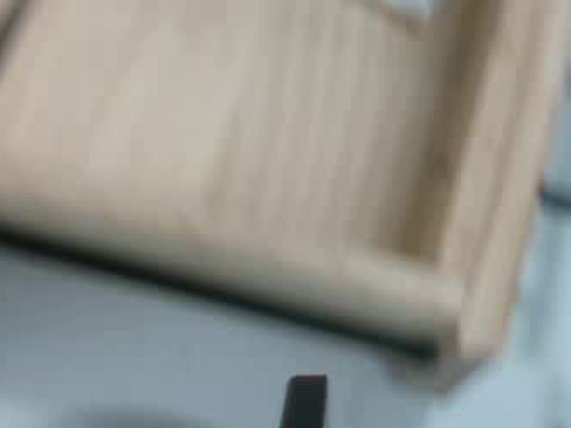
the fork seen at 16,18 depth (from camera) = 52 centimetres.
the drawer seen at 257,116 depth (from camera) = 50 centimetres.
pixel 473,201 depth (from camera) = 38 centimetres.
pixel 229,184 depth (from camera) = 49 centimetres.
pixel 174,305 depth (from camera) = 47 centimetres.
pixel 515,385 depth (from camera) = 46 centimetres.
